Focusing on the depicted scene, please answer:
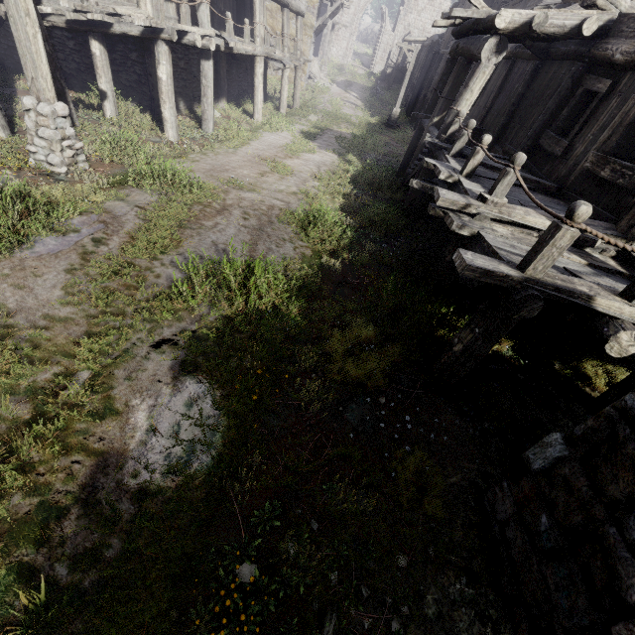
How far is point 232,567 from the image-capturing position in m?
2.46

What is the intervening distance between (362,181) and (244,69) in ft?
41.2

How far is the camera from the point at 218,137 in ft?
37.8

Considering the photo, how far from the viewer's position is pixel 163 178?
6.68 meters

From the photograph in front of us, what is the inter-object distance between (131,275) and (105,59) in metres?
9.47

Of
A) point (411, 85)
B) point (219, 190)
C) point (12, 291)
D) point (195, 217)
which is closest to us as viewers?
point (12, 291)

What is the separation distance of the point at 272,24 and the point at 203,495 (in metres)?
34.0

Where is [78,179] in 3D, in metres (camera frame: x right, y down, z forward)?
(-4.98, -2.89, 6.63)

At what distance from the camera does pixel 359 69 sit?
145ft

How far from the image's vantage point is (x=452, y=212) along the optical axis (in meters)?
5.04

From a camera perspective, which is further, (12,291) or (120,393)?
(12,291)

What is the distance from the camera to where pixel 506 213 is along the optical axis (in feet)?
16.2

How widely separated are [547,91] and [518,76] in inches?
106

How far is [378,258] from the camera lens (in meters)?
7.18

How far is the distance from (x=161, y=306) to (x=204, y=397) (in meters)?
1.45

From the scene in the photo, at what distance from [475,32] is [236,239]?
30.6 feet

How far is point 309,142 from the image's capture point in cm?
1367

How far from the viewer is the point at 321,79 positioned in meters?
31.2

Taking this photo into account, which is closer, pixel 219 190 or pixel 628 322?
pixel 628 322

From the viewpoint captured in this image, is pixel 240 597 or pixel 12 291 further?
pixel 12 291

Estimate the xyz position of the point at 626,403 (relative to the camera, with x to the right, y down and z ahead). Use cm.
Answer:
(213, 59, 218)

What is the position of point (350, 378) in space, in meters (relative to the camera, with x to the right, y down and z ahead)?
(0.43, 0.80, 4.15)

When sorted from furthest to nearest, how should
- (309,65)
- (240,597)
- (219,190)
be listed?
(309,65) > (219,190) > (240,597)
